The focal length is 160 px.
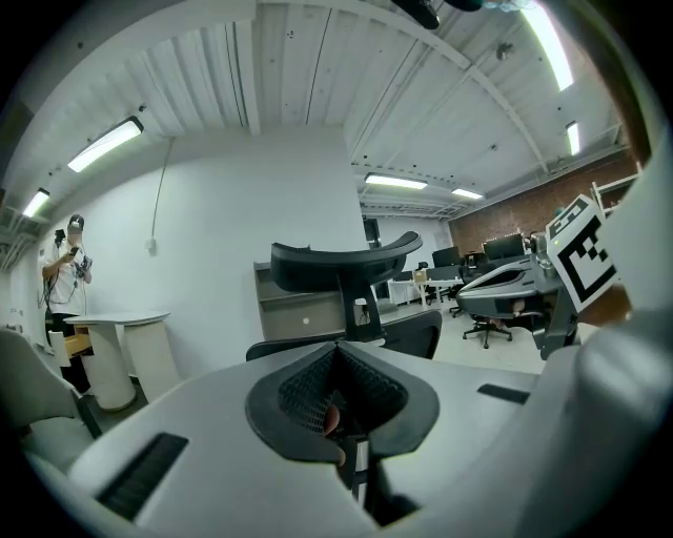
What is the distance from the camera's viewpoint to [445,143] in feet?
6.176

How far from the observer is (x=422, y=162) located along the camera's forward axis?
2.407 meters

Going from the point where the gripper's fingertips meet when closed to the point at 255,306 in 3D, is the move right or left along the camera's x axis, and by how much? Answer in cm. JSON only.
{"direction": "left", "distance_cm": 62.9}

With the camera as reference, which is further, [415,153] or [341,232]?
[415,153]

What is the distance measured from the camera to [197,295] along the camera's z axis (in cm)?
98.6

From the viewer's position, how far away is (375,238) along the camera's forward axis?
4.623 m

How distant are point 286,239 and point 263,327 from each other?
2.301ft

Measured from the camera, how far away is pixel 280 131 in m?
1.355

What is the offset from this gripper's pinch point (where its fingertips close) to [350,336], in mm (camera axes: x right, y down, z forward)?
(16, 66, 149)

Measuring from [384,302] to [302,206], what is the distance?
3.900m

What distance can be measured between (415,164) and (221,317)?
3.617 meters

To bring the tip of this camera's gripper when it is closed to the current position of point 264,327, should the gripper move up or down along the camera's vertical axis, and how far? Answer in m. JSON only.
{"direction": "down", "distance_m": 0.376}

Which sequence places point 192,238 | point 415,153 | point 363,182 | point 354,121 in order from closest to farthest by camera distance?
point 192,238, point 354,121, point 415,153, point 363,182

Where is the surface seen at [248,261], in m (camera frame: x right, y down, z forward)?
(-0.685, -0.049, 1.142)

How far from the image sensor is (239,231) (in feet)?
3.757

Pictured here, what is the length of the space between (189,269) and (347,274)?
53.86 inches

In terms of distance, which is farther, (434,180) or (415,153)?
(434,180)

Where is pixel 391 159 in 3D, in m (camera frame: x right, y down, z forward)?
(0.918, -1.815, 2.273)

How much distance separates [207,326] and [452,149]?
4.038 meters

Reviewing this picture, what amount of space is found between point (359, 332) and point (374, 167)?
3.034 meters

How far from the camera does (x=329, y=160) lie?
1.467m

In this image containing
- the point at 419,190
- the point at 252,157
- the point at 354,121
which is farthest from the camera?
the point at 419,190

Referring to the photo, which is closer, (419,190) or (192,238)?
(192,238)

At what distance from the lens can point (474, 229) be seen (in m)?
4.162

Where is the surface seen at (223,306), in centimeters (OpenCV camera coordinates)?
(-86.1, 29.7, 104.1)

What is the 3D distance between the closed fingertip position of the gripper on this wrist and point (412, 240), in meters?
0.231

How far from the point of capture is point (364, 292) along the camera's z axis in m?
0.292
